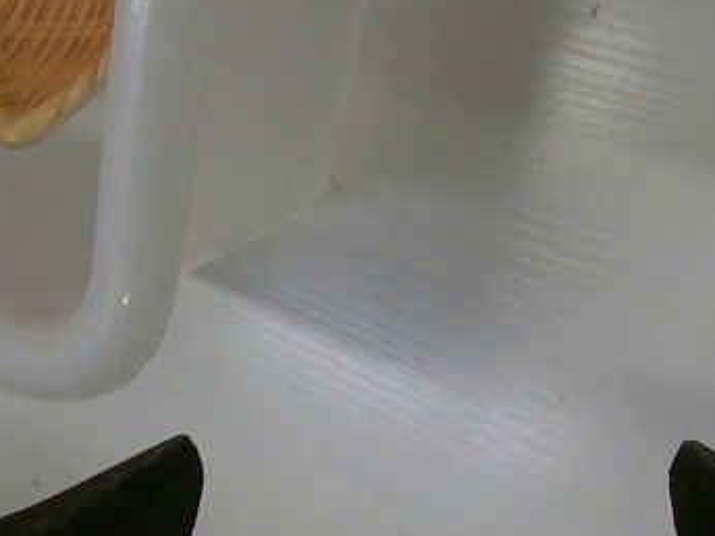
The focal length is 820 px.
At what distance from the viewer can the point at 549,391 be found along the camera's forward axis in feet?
0.893

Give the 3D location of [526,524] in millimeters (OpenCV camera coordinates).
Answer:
(61, 93, 284)

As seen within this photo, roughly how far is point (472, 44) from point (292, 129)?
6.5cm

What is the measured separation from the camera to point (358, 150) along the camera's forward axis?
29.4cm

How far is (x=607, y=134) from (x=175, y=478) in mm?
174

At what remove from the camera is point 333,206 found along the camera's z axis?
0.303 meters

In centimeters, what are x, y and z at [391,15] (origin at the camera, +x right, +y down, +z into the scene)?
(1.2, -8.3, 28.0)

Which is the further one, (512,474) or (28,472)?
(28,472)

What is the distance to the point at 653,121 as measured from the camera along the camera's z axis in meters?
0.243

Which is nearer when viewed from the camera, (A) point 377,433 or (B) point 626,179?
(B) point 626,179

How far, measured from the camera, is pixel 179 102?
17.4cm

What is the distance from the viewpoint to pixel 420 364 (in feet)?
0.968

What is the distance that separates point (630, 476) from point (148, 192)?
0.181 metres

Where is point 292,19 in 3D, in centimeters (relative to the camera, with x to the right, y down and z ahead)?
(-1.7, -6.8, 23.5)

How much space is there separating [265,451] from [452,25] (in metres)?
0.181

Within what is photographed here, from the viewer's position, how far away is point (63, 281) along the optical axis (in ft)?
0.700

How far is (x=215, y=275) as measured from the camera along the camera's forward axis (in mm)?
334

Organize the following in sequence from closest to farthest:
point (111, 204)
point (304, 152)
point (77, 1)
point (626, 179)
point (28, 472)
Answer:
1. point (111, 204)
2. point (626, 179)
3. point (304, 152)
4. point (77, 1)
5. point (28, 472)

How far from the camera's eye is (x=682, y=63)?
237 millimetres

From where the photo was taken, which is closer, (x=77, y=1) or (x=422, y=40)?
(x=422, y=40)

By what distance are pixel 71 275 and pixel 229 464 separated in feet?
0.503

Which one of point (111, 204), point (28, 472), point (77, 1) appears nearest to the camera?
point (111, 204)

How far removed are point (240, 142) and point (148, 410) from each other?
0.174 meters
